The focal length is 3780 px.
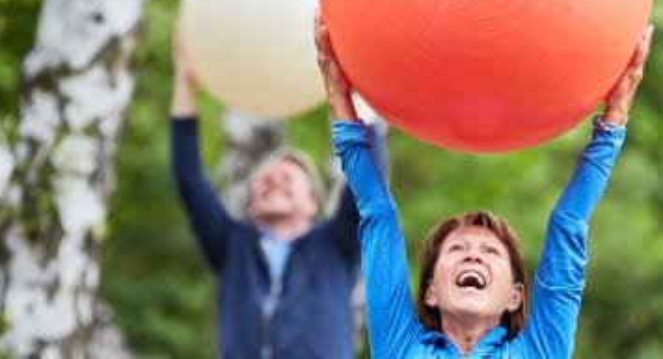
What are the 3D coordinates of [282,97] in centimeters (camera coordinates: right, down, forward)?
(-17, -28, 1296)

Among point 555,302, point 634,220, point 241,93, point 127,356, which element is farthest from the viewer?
point 634,220

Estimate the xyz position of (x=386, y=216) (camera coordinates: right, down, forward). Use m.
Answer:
(0.12, 0.08, 8.48)

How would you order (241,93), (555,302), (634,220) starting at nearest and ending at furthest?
(555,302), (241,93), (634,220)

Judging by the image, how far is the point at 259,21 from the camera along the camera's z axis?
12681mm

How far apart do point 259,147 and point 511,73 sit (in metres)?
8.98

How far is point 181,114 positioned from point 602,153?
514 cm

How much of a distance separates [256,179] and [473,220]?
193 inches

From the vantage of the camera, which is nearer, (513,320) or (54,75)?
(513,320)

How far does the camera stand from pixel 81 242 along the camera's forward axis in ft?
43.5

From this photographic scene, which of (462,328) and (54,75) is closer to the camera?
(462,328)

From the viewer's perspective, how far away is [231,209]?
16689mm

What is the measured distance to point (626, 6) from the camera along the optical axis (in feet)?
27.1

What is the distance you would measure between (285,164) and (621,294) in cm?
1311

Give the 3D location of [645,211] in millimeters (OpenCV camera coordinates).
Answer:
(2202, 222, 26492)

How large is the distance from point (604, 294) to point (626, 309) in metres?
0.20

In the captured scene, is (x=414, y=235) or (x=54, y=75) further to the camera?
(x=414, y=235)

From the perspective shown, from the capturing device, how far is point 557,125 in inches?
334

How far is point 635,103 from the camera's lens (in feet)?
95.3

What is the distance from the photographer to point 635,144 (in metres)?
29.6

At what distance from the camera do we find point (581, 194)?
840 cm

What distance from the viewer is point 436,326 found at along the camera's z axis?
8671mm

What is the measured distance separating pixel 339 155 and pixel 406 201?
17702 mm
